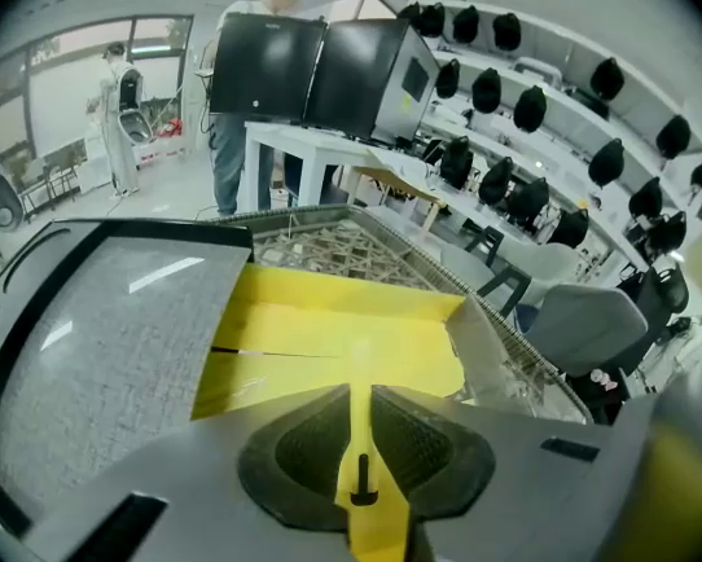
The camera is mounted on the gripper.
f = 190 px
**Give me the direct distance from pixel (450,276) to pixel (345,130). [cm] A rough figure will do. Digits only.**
68

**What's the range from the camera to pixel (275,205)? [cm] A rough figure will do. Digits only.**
173

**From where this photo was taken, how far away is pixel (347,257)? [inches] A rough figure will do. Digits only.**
12

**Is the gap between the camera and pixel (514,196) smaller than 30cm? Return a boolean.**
false

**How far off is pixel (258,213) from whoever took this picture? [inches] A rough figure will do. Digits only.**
11

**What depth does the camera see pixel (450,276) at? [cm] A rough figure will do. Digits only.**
29

